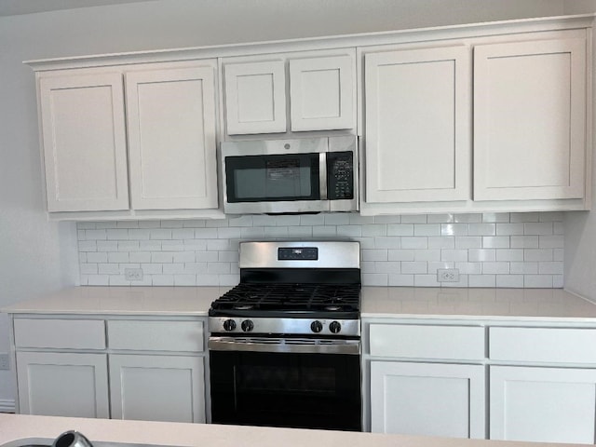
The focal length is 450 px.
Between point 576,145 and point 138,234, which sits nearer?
point 576,145

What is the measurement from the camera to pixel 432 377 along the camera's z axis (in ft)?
6.98

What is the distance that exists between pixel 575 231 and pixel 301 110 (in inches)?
63.8

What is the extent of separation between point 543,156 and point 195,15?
223 centimetres

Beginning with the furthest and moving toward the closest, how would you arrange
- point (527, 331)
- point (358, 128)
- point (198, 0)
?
point (198, 0), point (358, 128), point (527, 331)

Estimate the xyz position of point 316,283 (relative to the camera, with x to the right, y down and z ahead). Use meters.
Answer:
(0.11, 0.37, 2.74)

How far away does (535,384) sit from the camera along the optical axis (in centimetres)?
204

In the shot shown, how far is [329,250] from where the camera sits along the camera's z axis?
272 cm

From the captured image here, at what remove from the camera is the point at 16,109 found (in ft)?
10.0

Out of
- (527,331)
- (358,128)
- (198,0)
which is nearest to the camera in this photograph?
(527,331)

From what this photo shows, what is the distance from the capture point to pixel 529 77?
2.22 meters

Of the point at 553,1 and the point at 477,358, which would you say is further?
the point at 553,1

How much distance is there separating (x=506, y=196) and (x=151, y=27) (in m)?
2.40

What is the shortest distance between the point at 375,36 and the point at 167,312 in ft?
5.92

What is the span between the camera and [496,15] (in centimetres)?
258

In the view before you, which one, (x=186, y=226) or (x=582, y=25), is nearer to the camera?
(x=582, y=25)

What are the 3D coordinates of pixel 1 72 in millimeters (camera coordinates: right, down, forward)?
(-2035, -1038, 3066)

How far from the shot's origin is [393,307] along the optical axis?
2.24 m

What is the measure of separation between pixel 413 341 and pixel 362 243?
2.61 ft

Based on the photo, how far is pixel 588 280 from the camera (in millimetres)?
2281

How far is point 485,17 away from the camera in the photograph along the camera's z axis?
2.59m

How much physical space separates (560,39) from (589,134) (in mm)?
487

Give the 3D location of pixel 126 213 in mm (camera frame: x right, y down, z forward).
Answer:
(-1030, -59, 2680)
